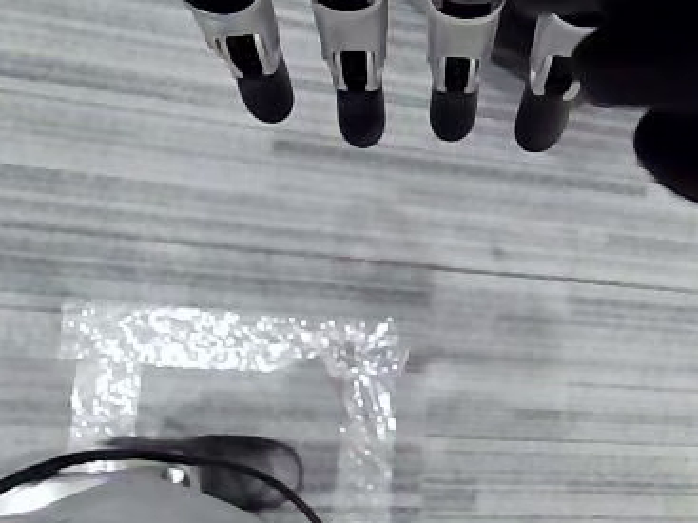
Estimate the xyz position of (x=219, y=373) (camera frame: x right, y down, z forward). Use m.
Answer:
(-0.132, 0.116, 0.615)

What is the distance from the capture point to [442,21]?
13.7 cm

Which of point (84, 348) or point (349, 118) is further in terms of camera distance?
point (84, 348)

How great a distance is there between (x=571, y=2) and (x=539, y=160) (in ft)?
2.161

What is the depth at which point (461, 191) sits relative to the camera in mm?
663

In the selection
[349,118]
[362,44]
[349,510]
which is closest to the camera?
[362,44]

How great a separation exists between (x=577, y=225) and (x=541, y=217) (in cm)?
4.8

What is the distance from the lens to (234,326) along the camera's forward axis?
62.4 cm

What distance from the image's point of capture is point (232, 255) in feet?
2.086

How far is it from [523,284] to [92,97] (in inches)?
20.37

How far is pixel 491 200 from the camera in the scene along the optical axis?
0.664 metres

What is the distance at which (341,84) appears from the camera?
17.4 centimetres

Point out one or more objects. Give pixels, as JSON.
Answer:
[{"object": "clear plastic sheet", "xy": [229, 360]}]

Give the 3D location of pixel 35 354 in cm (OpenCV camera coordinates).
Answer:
(-30.7, 9.2, 61.3)

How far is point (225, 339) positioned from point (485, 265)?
0.299m

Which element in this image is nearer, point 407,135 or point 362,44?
point 362,44

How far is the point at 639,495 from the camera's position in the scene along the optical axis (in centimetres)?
62.6

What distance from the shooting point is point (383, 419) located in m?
0.613
